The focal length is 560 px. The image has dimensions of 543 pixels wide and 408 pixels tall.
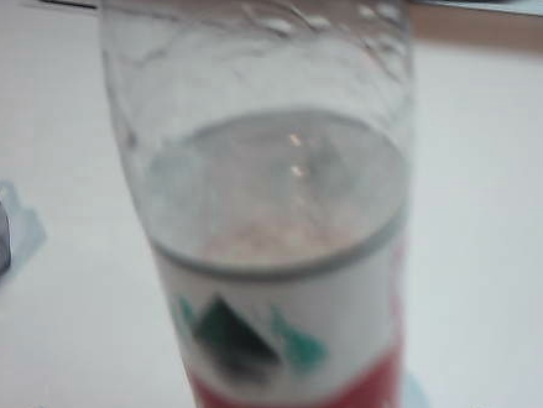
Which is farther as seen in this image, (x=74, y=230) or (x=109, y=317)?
(x=74, y=230)

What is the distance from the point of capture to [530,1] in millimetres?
559

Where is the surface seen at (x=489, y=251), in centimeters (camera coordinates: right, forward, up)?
(11.5, 28.9, -2.5)

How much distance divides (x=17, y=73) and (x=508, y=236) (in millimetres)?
448

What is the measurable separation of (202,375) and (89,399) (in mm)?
129

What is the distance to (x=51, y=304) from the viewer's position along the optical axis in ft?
0.94

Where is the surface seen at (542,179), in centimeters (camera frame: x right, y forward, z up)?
(16.6, 33.5, 1.5)

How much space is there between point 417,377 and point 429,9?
0.47 metres

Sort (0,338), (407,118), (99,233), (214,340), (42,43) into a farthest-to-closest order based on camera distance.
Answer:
(42,43) > (407,118) > (99,233) > (0,338) > (214,340)

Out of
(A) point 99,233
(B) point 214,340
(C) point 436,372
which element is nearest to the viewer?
(B) point 214,340

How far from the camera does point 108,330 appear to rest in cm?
27.0

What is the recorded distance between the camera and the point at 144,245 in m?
0.32

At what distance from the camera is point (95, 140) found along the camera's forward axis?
42.2 cm

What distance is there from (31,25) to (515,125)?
51.8 cm

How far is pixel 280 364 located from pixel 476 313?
0.545 ft

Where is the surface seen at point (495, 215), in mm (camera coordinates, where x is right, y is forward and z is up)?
(127, 312, -7)

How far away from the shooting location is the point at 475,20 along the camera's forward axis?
561mm

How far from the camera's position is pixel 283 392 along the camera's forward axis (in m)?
0.12

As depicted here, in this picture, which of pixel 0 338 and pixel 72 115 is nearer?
pixel 0 338

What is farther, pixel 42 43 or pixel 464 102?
pixel 42 43

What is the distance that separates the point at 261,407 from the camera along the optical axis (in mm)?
128

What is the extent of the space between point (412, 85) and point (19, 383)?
344mm

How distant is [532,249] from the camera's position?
286mm
